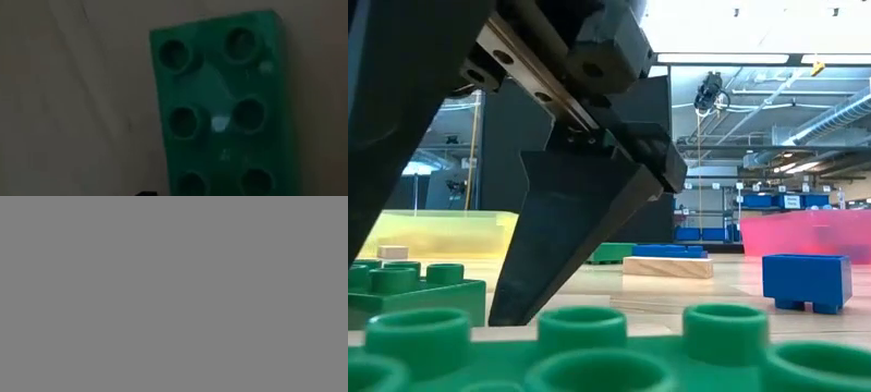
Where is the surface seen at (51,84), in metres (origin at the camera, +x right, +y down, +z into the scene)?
(-0.036, -0.004, 0.124)

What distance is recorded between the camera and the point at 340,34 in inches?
3.65

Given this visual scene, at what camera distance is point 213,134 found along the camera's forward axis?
0.09 meters

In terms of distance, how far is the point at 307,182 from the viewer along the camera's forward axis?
0.10 metres

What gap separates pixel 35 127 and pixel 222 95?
64 mm

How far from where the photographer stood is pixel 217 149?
92mm

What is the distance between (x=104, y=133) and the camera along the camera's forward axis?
118 millimetres

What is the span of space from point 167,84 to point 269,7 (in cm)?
3.2

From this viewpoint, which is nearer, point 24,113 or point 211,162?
point 211,162

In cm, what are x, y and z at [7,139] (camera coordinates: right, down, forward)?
(-5.1, 1.3, 13.1)

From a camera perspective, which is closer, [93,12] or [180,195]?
[180,195]

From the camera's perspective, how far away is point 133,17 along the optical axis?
11.3 cm

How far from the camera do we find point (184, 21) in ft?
0.35

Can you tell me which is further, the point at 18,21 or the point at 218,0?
the point at 18,21

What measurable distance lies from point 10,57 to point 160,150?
0.06 m

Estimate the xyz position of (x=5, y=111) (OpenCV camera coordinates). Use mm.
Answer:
(-52, 5, 130)

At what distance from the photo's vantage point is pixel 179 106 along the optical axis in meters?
0.10

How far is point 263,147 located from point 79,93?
2.30 inches

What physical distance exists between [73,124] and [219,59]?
0.05 m

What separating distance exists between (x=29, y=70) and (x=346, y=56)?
9.1 cm

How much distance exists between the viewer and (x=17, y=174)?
5.11 inches
